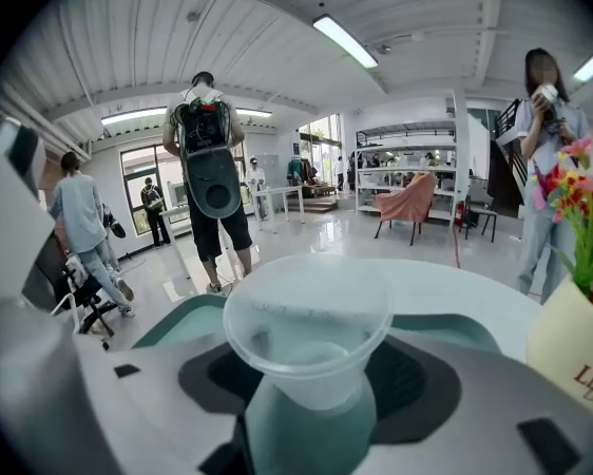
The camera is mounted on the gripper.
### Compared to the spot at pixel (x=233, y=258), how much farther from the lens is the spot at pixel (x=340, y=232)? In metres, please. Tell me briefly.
About 0.4 meters further away.

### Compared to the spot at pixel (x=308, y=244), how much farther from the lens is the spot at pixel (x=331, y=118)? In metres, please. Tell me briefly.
About 3.2 meters further away.

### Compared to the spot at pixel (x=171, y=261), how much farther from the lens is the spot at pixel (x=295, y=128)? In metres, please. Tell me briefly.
About 2.1 meters further away.

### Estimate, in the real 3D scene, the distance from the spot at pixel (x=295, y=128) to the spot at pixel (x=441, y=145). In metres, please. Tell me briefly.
Roughly 4.1 meters in a straight line.

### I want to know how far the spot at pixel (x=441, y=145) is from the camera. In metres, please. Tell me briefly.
Roughly 1.9 meters from the viewpoint.

